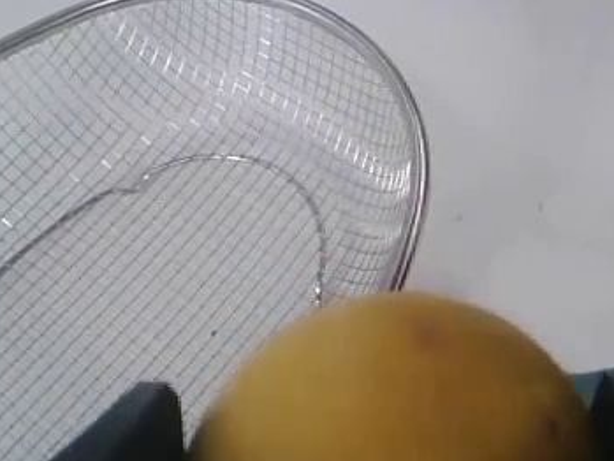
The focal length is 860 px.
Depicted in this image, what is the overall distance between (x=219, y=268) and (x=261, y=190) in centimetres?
3.8

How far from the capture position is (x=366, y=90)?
1.069ft

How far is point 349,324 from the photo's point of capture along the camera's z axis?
10.9 centimetres

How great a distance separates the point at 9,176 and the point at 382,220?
0.523ft

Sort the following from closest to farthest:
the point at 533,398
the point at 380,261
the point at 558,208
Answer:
the point at 533,398, the point at 380,261, the point at 558,208

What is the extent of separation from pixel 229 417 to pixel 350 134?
0.784 feet

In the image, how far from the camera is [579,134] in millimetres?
367

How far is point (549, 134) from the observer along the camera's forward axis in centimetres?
37.0

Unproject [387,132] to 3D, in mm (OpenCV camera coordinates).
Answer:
(30, -36, 317)

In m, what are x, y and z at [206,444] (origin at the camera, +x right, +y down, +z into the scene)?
(-0.012, 0.027, 0.110)

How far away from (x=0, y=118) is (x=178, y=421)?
0.28 metres

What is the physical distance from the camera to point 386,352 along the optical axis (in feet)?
0.34

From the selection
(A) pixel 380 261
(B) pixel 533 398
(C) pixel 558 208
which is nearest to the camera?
(B) pixel 533 398

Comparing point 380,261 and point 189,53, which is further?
point 189,53

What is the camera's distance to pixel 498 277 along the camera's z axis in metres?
0.34

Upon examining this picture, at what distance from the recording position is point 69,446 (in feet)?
0.33

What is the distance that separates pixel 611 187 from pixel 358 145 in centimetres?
10.9

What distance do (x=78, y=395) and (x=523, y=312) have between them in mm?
172

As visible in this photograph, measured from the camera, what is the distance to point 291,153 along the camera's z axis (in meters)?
0.36

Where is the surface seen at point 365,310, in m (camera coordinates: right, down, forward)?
(0.007, 0.010, 0.111)

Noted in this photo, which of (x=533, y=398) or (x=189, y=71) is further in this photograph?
(x=189, y=71)

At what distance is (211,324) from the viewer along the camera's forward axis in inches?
13.45

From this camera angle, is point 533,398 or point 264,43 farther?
point 264,43
